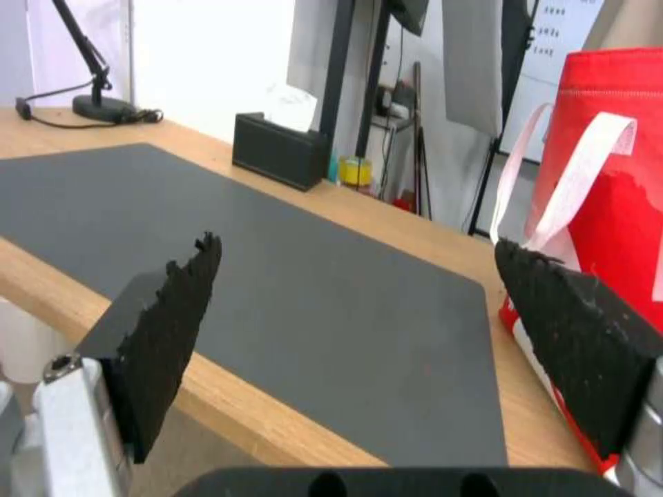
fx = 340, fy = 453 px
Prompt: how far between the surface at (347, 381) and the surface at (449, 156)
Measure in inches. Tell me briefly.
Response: Just about 118.1 in.

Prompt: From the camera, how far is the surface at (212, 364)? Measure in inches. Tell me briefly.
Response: I'd estimate 12.9 in.

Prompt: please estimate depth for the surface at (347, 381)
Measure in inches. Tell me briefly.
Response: The depth is 13.9 in.

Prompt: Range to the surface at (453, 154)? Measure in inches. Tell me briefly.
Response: I'd say 119.9 in.

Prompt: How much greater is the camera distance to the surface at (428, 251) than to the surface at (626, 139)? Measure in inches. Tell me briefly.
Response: Around 16.0 in, I think.

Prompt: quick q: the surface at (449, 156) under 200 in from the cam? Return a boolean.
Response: true

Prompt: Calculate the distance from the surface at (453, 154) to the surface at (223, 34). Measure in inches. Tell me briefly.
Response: The distance is about 100.4 in.

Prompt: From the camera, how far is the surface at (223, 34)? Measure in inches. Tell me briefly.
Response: 36.3 in or so.

